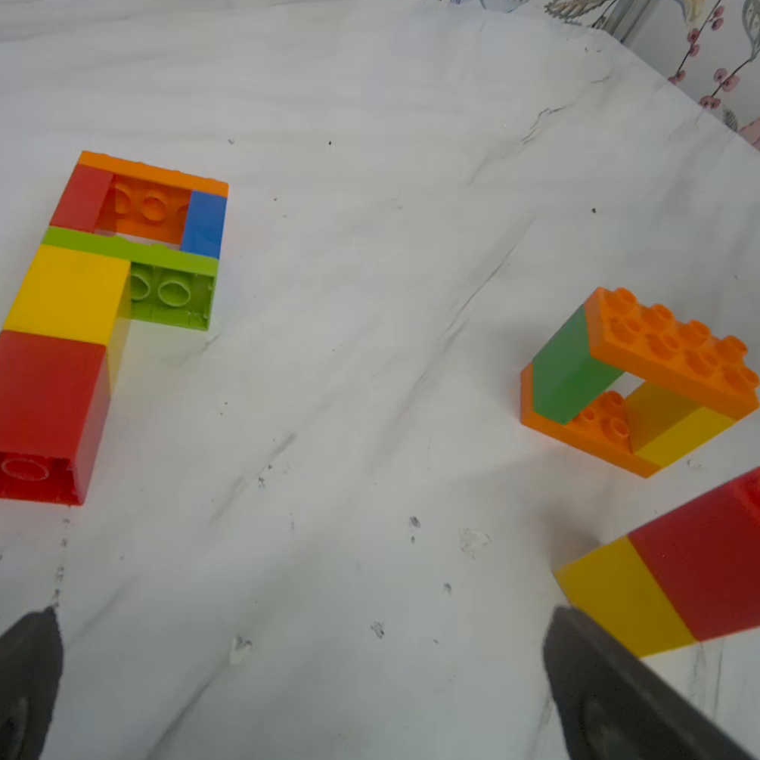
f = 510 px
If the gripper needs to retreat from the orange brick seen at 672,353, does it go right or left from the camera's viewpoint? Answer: Left
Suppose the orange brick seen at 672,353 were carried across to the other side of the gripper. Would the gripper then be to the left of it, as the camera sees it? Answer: No
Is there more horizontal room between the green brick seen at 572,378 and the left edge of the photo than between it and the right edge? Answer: Yes
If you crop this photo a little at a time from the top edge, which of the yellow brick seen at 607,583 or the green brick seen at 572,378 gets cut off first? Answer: The green brick
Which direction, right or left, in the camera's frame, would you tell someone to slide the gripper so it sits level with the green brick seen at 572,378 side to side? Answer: Right
